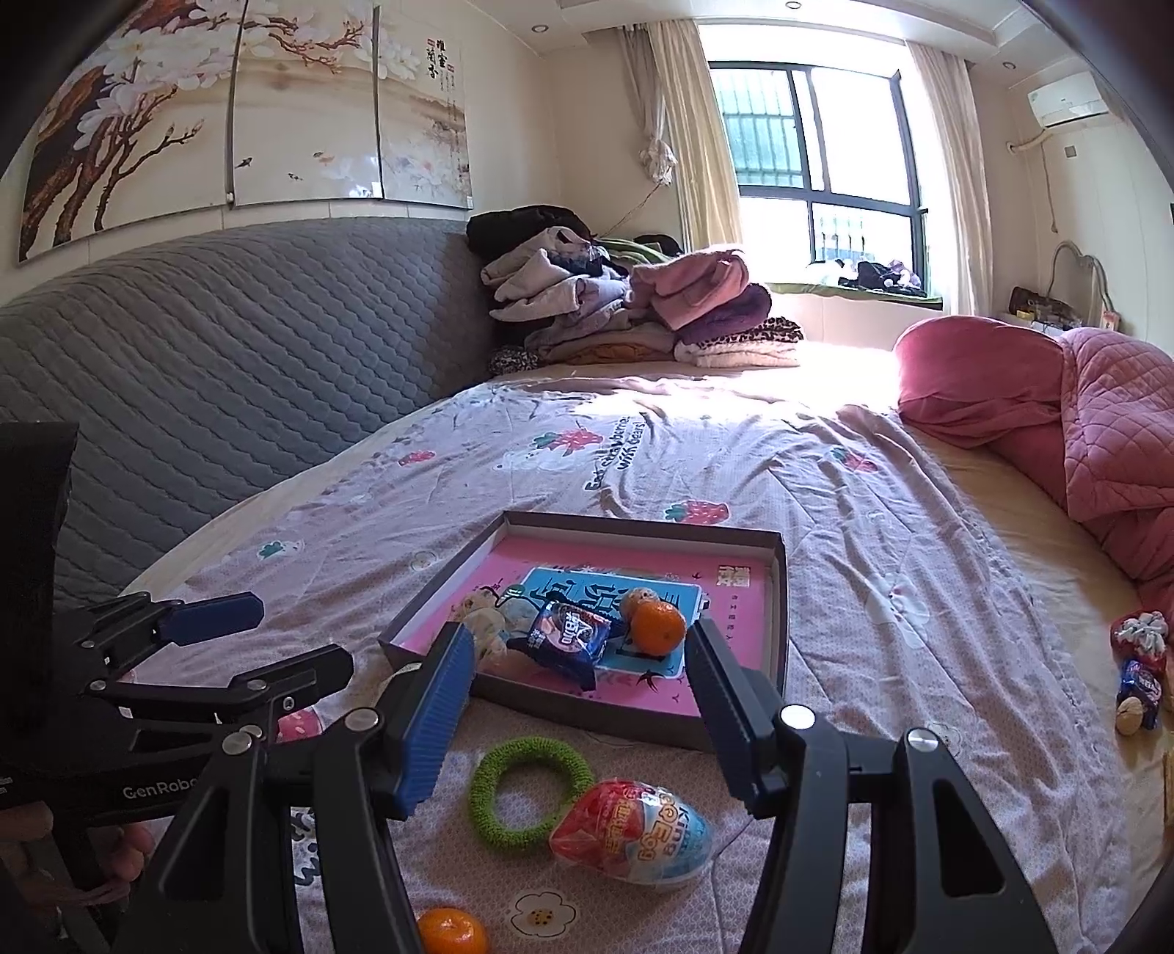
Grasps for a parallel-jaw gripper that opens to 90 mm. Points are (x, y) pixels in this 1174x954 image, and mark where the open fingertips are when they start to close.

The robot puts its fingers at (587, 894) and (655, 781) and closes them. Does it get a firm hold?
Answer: Yes

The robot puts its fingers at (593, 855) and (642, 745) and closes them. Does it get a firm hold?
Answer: No

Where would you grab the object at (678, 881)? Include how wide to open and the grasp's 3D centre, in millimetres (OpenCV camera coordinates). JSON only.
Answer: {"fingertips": [[608, 900], [659, 782]], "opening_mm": 75, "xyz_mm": [27, 165, 184]}

